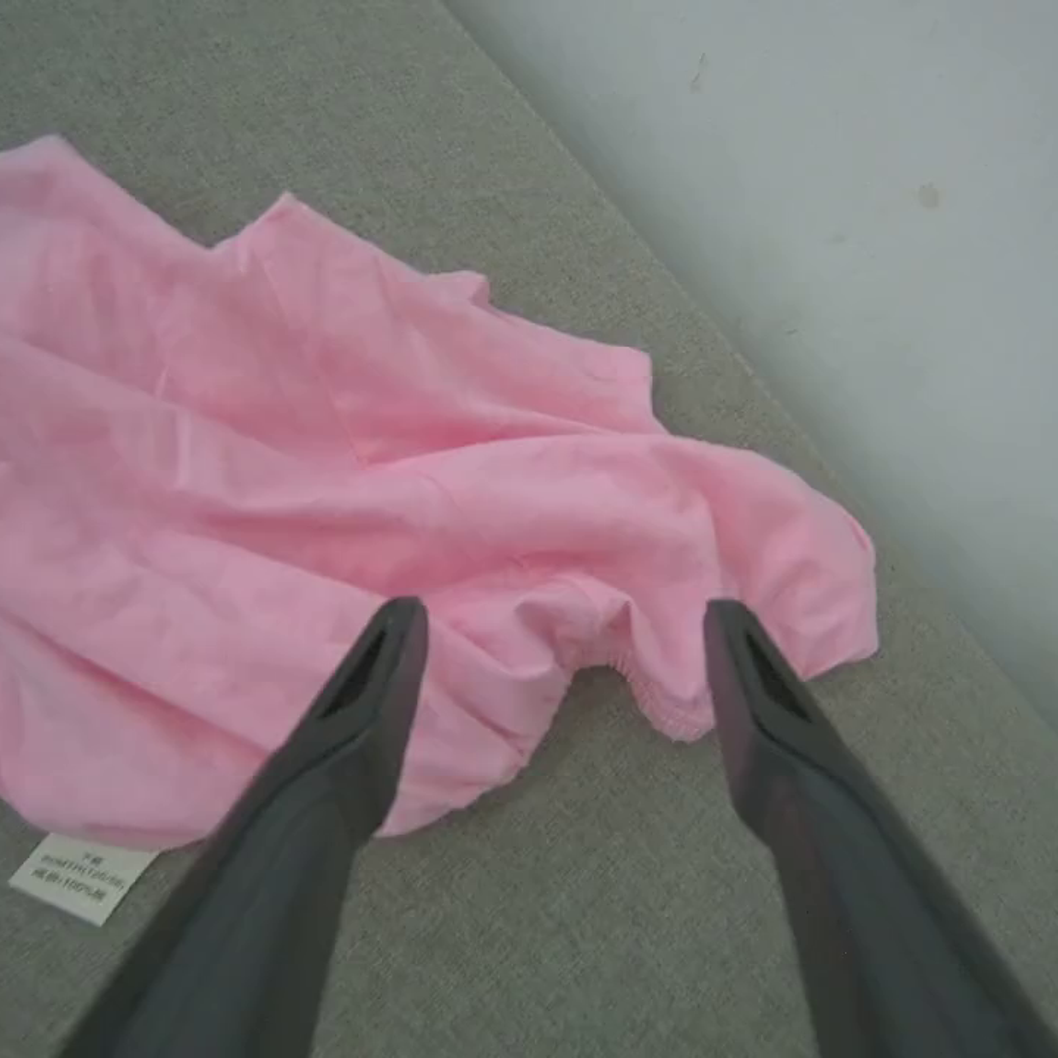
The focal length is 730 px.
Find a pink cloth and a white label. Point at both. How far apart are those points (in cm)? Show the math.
Pink cloth: pixel (181, 443), depth: about 21.4 cm
White label: pixel (77, 872), depth: about 19.8 cm
Difference across the image: about 12.3 cm
Depth difference = 21.4 - 19.8 = 1.6 cm
Distance = sqrt(difference across the image^2 + depth difference^2) = sqrt(12.3^2 + 1.6^2) = 12.4 cm
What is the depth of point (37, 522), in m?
0.200
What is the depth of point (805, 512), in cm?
27.4
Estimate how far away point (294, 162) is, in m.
0.292
